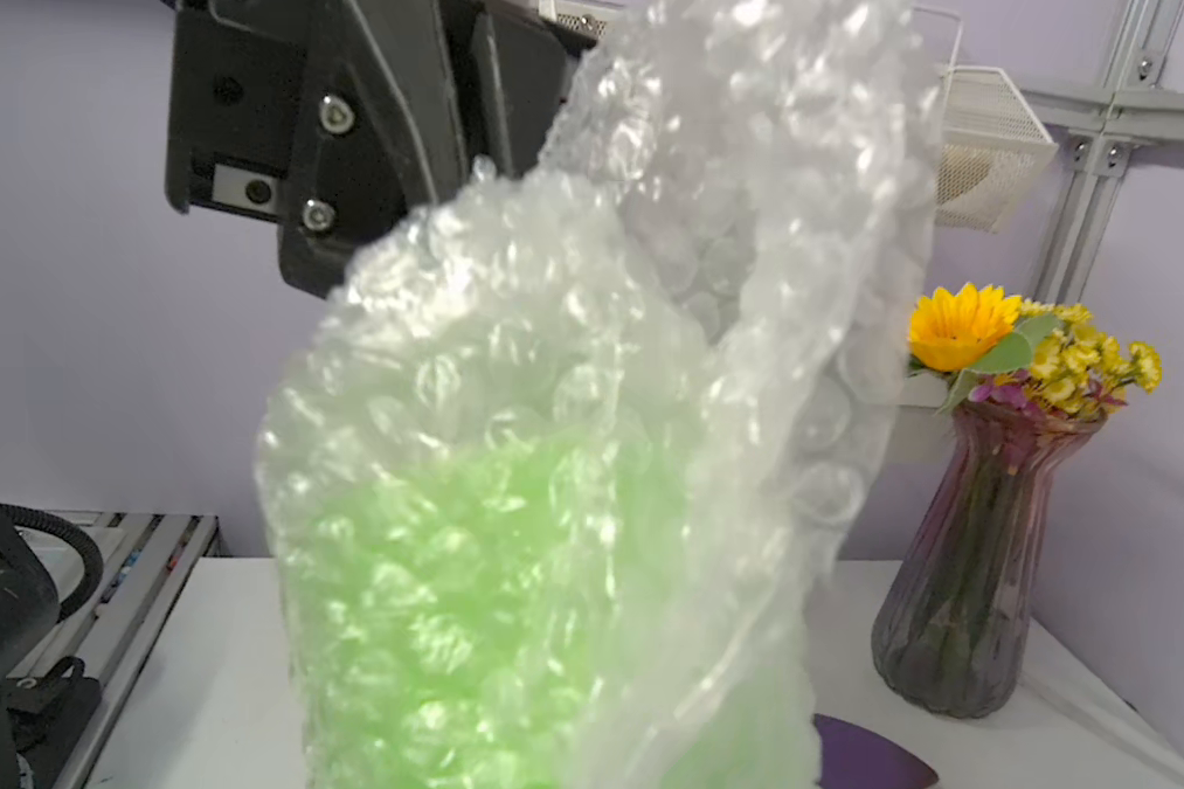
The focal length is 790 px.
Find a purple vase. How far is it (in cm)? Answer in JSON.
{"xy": [955, 611], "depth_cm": 55.5}
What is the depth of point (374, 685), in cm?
10.2
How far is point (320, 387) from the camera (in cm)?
10.1
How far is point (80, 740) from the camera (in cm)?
44.9
